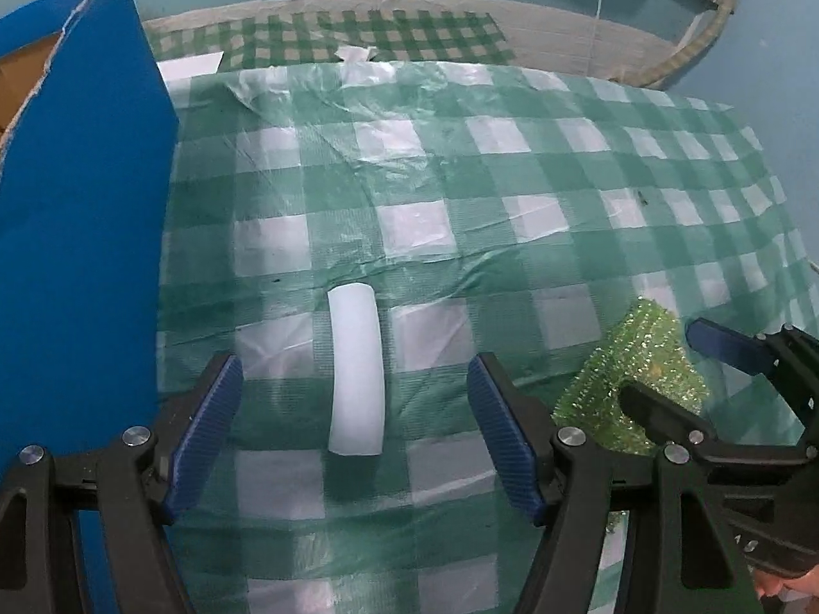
To drag the white foam roll across to the cardboard box seen at (54, 231), does it go up or down in the image? Up
Direction check: does moving the cardboard box seen at (54, 231) to the white foam roll mean going left or right in the image? Right
The white foam roll stays put while the cardboard box seen at (54, 231) is moved to it. Is that move closer to the camera or farther from the camera? Farther
Quick check: is the white foam roll too wide for fingers that open to 0.04m? No
